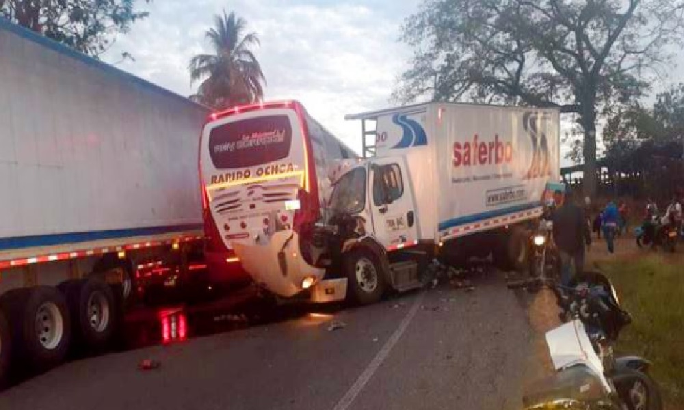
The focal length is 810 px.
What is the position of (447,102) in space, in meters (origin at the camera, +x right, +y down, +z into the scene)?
(2.05, -1.98, 15.73)

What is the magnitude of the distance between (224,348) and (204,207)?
3830mm

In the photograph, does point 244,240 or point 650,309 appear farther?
point 244,240

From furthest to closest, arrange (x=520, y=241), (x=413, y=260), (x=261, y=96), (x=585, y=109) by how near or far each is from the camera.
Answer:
(x=261, y=96)
(x=585, y=109)
(x=520, y=241)
(x=413, y=260)

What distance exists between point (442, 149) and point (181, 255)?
532 cm

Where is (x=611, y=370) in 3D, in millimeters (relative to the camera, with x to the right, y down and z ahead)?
(1770, 1088, 5316)

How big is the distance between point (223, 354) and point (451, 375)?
9.91ft

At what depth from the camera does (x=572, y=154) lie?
4256 cm

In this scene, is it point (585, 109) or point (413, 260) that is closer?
point (413, 260)

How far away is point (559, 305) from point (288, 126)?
6961 mm

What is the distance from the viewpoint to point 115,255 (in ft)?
41.3

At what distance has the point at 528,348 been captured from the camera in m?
8.96

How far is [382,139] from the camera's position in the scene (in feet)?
53.5

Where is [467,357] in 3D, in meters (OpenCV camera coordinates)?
(1.35, 1.63, 8.70)

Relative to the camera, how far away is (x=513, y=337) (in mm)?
9703

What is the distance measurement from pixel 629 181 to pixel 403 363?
1352 inches

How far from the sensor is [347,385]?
25.0ft

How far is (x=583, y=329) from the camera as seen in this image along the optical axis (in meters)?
5.14

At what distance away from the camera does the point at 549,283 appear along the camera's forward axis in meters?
6.07

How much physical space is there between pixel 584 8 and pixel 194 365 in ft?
105

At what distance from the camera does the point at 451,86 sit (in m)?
37.8

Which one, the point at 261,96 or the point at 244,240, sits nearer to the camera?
the point at 244,240

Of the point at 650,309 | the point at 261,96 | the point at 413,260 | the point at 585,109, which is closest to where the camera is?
the point at 650,309
